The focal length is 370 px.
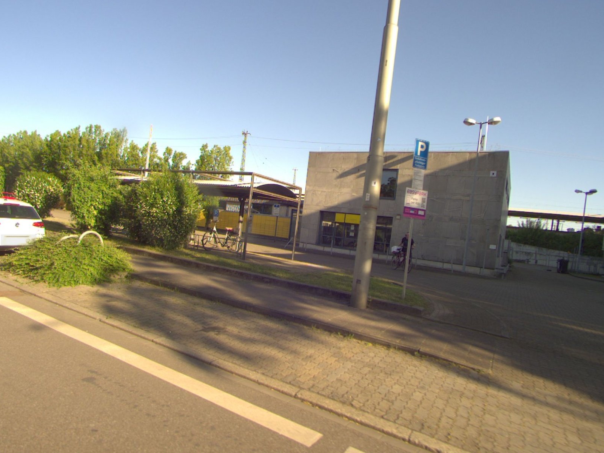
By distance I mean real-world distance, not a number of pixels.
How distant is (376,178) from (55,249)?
267 inches

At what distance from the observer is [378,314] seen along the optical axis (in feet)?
22.9

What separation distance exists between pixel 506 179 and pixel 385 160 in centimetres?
1639

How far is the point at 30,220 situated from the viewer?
9340mm

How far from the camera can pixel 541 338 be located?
22.3 ft

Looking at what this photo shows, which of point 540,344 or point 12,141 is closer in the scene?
point 540,344

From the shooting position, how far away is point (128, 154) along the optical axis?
3931 cm

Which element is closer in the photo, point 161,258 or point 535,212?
point 161,258

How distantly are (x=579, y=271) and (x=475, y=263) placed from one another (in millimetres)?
25756

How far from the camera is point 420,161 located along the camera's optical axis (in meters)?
8.08

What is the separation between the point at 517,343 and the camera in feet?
20.2

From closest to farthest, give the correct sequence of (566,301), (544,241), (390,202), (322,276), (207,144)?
(322,276), (566,301), (390,202), (207,144), (544,241)

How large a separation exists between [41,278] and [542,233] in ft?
257

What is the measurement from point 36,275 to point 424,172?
8.22 metres

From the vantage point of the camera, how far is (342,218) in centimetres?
2520

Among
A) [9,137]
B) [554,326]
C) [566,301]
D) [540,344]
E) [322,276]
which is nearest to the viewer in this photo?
[540,344]

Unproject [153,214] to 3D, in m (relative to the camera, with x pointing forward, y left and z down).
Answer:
(11.25, 4.54, -0.35)

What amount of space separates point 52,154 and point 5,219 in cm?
4393

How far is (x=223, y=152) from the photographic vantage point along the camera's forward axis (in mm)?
34656

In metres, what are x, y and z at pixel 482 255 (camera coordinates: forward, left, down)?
(21.04, -10.03, 1.54)

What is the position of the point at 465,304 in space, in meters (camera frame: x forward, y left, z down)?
(9.30, -4.03, 1.86)

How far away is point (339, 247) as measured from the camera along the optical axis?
25319mm

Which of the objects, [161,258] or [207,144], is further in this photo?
[207,144]
